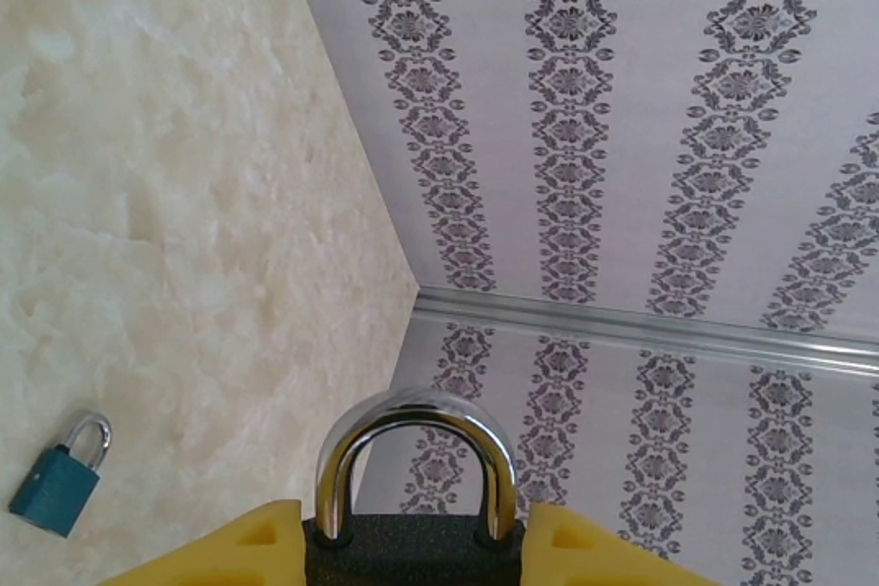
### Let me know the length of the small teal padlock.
6.2 cm

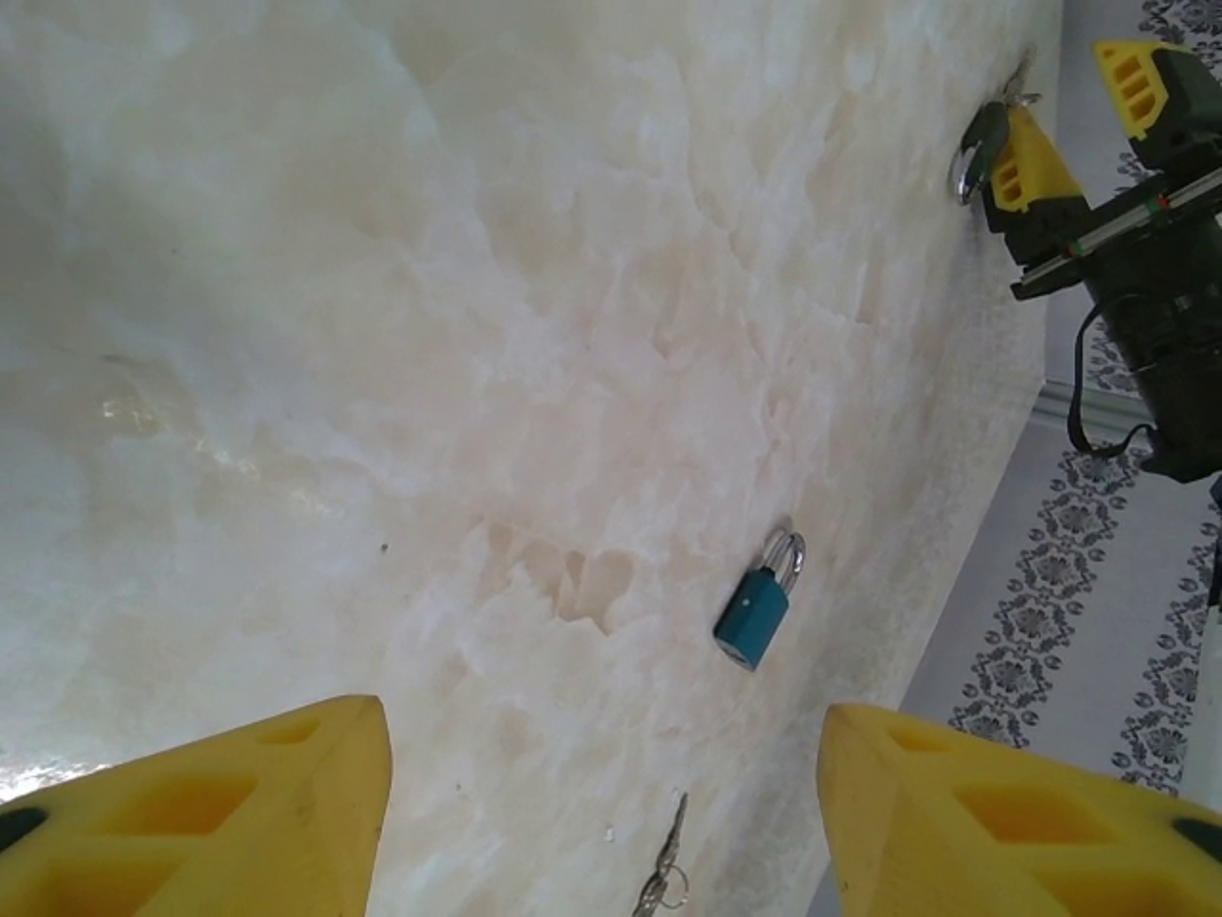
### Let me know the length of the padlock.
6.3 cm

